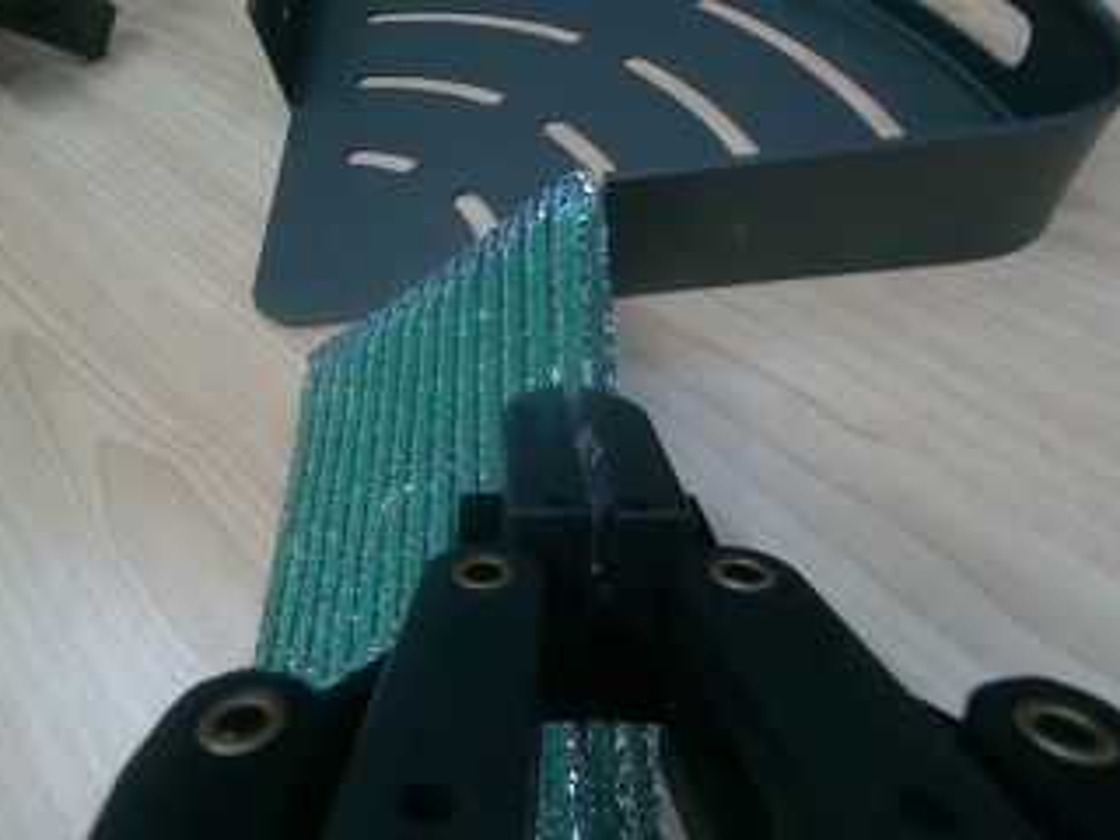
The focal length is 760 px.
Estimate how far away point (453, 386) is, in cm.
15.3
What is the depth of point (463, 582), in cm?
7.2
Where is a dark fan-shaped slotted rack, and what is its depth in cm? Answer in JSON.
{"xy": [897, 166], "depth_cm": 16.7}
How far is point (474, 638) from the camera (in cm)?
6.4
